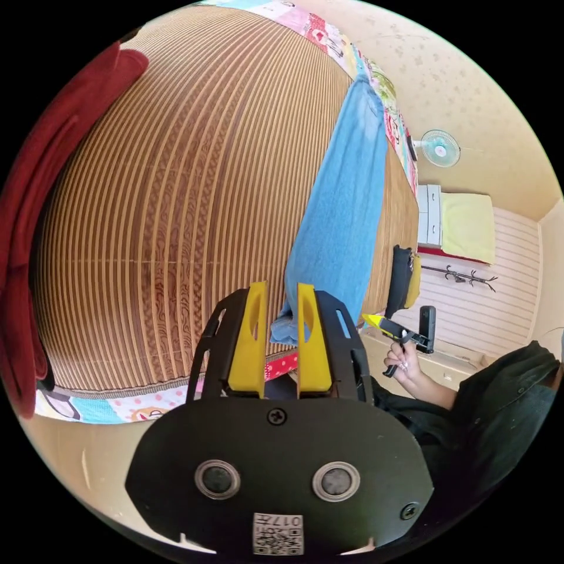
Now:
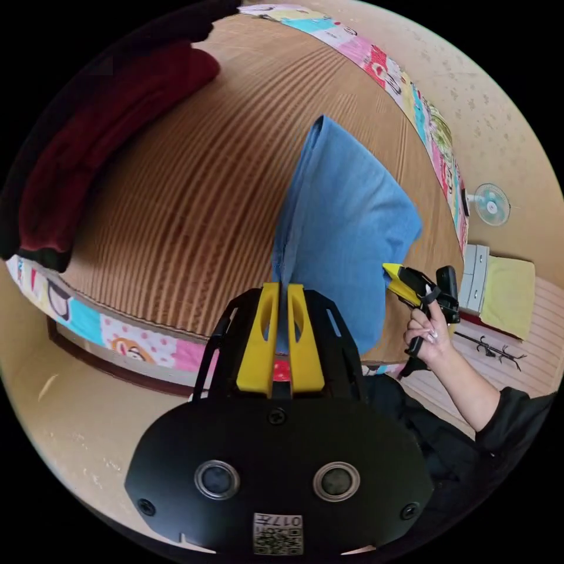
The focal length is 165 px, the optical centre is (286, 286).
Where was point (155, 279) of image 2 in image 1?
[144, 342]
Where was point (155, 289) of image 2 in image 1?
[148, 352]
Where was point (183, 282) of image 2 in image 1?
[174, 332]
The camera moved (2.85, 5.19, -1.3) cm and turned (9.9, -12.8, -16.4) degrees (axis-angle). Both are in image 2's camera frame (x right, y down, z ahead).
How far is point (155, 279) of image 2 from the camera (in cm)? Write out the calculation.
In image 1: (144, 342)
Lens distortion: too large to triangulate
Estimated depth: about 16.7 cm
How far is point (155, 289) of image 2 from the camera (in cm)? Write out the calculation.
In image 1: (148, 352)
Lens distortion: too large to triangulate
Estimated depth: about 16.9 cm
